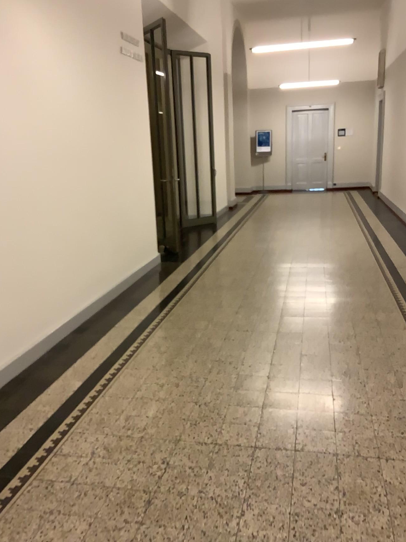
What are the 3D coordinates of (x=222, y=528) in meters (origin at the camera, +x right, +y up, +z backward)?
(0.08, -1.03, -2.06)

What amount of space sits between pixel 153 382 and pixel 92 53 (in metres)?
3.16

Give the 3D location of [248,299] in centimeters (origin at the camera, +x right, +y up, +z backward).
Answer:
(44, -28, -493)

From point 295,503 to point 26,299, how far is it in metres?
2.37

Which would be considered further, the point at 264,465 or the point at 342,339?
the point at 342,339

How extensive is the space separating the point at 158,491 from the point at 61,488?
0.45m

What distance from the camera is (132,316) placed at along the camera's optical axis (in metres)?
4.58

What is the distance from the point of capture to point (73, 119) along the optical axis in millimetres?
4362

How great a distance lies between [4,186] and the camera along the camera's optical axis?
340cm

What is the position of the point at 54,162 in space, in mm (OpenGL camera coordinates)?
(-1193, 871, -4062)

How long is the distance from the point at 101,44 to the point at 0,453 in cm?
388

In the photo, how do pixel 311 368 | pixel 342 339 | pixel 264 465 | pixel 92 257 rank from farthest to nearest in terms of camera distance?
pixel 92 257 → pixel 342 339 → pixel 311 368 → pixel 264 465

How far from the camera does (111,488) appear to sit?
7.63 feet

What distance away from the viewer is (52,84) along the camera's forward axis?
157 inches

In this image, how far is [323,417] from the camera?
9.27 feet

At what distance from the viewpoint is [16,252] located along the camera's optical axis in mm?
3545

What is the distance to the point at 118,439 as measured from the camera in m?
2.71

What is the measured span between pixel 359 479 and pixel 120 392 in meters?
1.54

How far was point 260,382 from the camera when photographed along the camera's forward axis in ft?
10.7

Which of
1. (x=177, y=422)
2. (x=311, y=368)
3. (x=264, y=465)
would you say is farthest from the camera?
(x=311, y=368)

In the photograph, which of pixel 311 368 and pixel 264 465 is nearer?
pixel 264 465

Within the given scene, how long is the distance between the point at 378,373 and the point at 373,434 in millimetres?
743

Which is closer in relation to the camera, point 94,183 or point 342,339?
point 342,339
